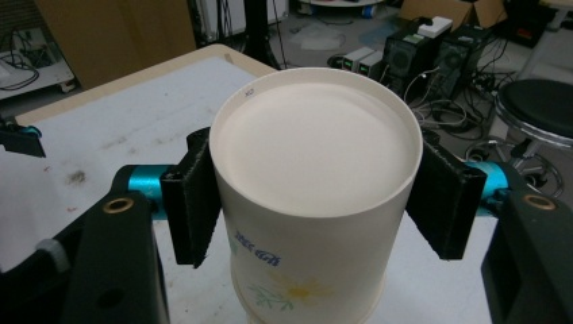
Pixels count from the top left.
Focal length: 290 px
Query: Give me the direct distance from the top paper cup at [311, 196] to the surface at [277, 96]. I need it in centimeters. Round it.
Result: Just about 4 cm.
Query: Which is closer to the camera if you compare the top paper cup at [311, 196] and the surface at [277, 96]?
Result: It looks like the top paper cup at [311, 196] is nearer.
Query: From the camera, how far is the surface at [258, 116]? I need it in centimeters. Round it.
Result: Looks like 9 cm.
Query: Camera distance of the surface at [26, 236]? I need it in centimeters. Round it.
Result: The camera is 32 cm from the surface at [26, 236].
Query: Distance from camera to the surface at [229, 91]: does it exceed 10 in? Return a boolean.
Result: true
